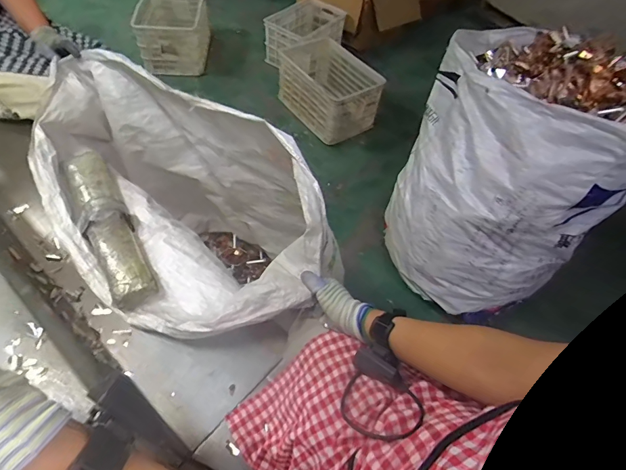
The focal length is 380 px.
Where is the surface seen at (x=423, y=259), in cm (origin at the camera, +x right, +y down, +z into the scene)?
(36.8, 8.2, 128.0)

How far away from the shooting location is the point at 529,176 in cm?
97.8

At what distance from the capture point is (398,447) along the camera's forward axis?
1.504 ft

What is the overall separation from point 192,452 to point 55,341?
0.894 ft

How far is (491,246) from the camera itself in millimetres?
1144

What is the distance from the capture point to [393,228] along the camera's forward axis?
4.712 feet

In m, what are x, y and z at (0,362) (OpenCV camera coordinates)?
(-0.397, 0.162, 0.475)

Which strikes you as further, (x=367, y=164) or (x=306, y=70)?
(x=306, y=70)

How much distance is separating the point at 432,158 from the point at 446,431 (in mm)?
919

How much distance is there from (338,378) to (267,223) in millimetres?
639

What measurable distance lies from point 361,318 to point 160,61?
2303 mm

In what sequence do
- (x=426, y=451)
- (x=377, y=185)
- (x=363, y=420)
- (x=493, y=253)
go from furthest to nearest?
1. (x=377, y=185)
2. (x=493, y=253)
3. (x=363, y=420)
4. (x=426, y=451)

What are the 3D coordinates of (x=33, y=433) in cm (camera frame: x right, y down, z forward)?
(-20.0, 14.1, 26.8)

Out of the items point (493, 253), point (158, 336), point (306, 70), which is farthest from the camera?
point (306, 70)

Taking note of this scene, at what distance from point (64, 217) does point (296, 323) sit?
0.528 m

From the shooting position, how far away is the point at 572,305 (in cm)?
163.3

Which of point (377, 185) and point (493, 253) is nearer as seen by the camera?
point (493, 253)

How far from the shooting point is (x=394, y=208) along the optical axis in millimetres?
1427

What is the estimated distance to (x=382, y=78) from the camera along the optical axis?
1933mm

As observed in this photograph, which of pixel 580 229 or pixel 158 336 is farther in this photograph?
pixel 580 229

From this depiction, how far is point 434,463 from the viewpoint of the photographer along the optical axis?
0.321m

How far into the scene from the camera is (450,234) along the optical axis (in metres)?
1.181

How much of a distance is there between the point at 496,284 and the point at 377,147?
3.377ft
